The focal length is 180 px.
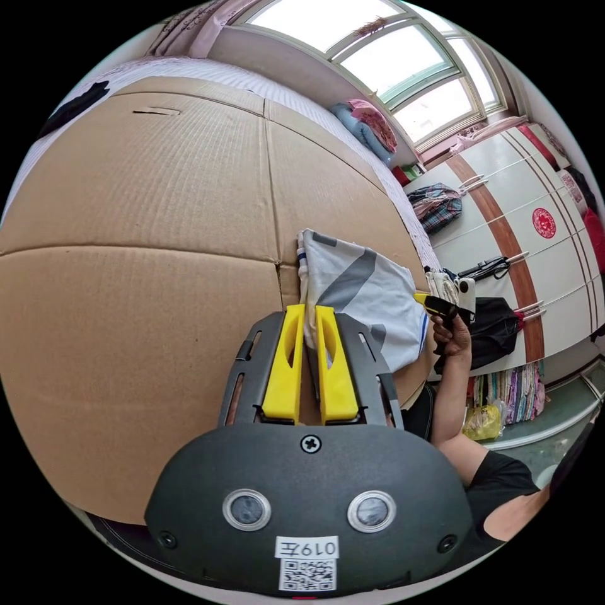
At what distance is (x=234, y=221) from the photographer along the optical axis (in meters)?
0.22

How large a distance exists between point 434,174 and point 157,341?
3.39m

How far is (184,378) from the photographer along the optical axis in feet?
0.45

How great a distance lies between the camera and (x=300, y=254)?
0.828 feet

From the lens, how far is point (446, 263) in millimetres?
1880

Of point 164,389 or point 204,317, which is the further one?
point 204,317

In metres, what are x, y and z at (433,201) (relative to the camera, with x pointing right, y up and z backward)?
(1.663, 1.360, -1.707)

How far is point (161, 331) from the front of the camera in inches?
5.25

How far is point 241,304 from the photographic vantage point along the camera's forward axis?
0.19 metres

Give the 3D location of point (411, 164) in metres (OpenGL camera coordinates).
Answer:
(1.770, 2.381, -2.066)

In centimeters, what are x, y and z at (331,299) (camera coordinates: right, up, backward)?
(3.7, 1.1, -26.2)

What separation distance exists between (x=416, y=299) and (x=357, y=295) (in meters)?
0.26

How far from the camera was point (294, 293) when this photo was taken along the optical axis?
0.25 meters

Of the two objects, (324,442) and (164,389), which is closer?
(324,442)

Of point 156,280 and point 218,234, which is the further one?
point 218,234

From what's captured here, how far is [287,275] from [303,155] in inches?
16.89

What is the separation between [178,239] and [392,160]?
11.007ft

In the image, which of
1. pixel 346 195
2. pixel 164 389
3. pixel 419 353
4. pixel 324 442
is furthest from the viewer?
pixel 346 195

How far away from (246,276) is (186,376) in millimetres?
131

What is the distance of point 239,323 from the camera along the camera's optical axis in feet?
0.61

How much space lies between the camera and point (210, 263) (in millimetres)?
182

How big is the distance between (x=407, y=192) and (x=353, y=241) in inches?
112.08

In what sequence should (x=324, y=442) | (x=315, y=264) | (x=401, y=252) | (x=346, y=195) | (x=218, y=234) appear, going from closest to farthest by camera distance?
(x=324, y=442), (x=218, y=234), (x=315, y=264), (x=346, y=195), (x=401, y=252)
